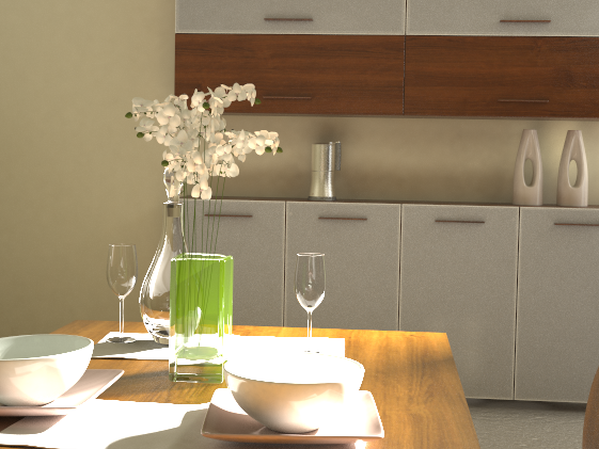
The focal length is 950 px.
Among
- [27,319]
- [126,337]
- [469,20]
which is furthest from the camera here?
[27,319]

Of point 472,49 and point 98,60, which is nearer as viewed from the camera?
point 472,49

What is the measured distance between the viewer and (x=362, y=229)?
15.5ft

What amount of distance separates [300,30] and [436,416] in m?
3.29

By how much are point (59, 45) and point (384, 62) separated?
182 centimetres

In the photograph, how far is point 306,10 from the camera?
4689 millimetres

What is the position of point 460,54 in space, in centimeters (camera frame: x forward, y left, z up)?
(463, -79, 83)

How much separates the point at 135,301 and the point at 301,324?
1.01 m

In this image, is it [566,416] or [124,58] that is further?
[124,58]

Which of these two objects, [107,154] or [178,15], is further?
[107,154]

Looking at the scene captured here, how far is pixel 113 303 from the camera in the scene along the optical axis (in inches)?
207

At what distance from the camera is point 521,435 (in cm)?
430

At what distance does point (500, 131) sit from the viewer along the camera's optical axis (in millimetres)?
4974

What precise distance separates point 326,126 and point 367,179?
0.36 m

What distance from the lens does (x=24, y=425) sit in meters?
1.59

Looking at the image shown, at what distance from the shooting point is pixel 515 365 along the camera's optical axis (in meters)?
4.72

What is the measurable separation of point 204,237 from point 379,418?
3.36 metres

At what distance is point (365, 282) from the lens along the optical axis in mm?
4757

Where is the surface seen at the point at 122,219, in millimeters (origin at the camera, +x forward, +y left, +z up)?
(5207, 972, 30)

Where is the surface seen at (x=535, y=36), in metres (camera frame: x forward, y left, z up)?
(4.59, -1.15, 0.92)

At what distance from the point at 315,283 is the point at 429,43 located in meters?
2.78

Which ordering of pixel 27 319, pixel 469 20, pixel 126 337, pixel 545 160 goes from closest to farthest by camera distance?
pixel 126 337, pixel 469 20, pixel 545 160, pixel 27 319

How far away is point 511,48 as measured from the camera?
15.1ft
